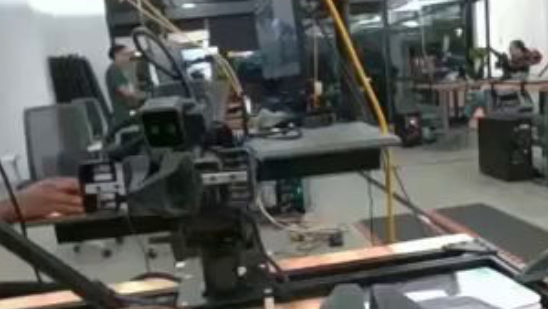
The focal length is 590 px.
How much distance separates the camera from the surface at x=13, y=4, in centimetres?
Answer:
532.3 centimetres
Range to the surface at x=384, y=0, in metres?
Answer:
5.327 metres
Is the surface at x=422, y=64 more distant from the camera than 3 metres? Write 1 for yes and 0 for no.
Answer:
1
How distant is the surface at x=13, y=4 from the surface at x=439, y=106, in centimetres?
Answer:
391.4 centimetres
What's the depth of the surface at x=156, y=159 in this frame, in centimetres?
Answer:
62.0 centimetres
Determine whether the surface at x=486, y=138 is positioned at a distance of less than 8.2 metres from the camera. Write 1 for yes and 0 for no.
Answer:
1
